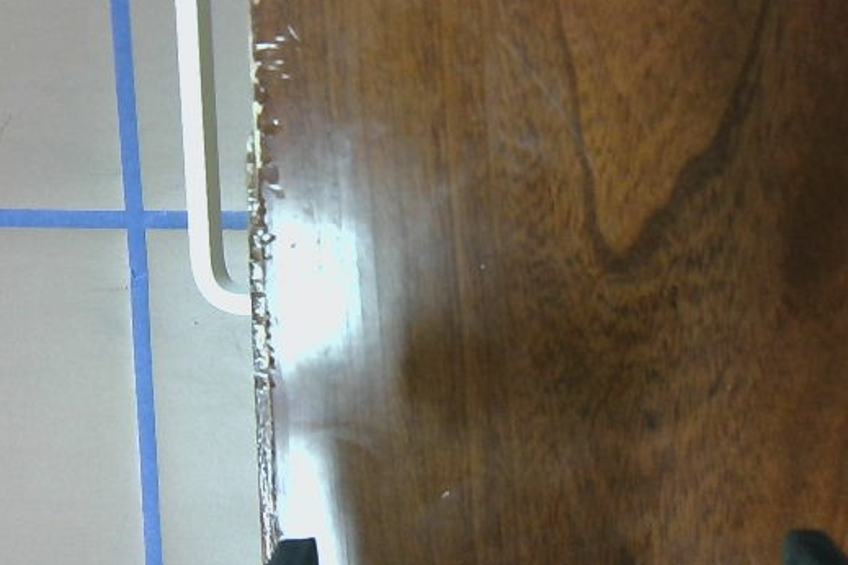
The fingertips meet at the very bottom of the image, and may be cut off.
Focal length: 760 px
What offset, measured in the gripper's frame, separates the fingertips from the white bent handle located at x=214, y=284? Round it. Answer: Head 4 inches left, 2 inches up and 4 inches forward.
